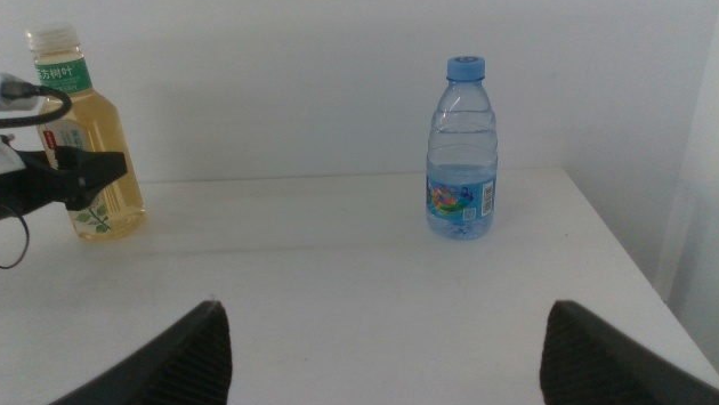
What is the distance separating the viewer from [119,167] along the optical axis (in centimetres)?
46.1

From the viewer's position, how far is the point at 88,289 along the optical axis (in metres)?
0.46

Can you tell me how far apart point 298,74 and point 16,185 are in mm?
313

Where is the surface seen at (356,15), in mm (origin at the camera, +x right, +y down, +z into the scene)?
(-3, -207, 573)

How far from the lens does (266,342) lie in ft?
1.26

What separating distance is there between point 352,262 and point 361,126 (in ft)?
0.71

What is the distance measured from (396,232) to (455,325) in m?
0.15

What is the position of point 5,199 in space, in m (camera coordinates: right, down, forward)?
(-0.276, -0.003, 0.403)

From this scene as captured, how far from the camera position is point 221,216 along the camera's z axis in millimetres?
575

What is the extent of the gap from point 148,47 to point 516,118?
43.8cm

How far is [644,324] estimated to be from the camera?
0.39 m

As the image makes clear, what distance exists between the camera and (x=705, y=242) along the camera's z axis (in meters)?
0.60

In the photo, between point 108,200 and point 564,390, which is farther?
point 108,200

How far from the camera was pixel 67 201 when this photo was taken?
42.9 cm

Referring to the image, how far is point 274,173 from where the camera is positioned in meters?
0.67

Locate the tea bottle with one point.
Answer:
[87,145]

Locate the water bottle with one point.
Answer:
[462,151]

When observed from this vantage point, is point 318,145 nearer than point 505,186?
No

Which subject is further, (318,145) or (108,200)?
(318,145)
